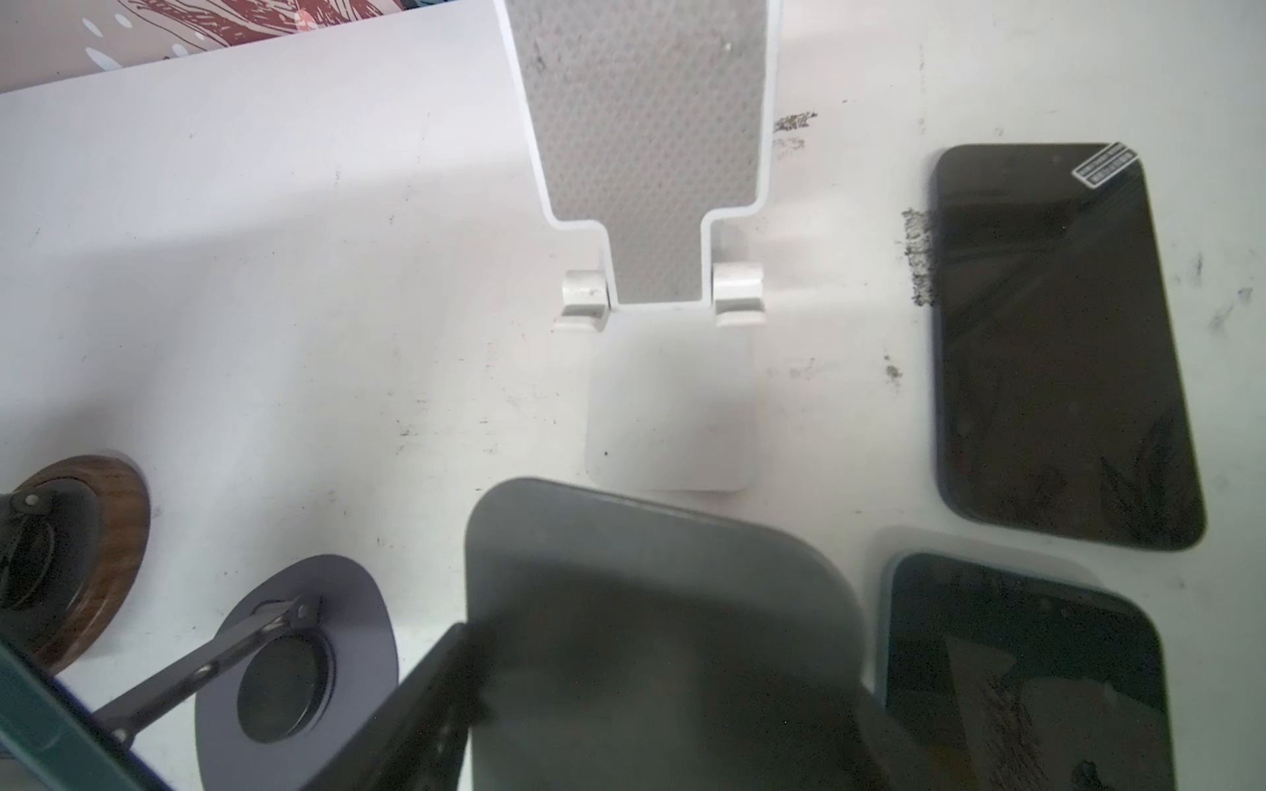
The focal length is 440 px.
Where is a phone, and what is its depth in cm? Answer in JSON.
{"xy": [1065, 454], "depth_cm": 14.9}
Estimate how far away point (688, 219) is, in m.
0.130
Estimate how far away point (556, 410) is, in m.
0.191
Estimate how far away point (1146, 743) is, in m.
0.122
